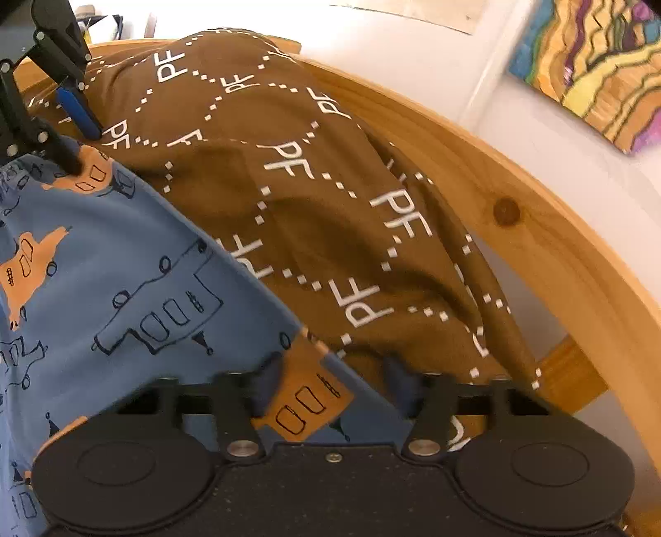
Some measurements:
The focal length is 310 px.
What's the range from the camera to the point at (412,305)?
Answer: roughly 0.172 metres
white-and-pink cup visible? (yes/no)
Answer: no
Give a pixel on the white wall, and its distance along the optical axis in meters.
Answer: (413,37), 0.252 metres
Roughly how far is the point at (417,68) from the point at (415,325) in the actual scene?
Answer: roughly 0.275 metres
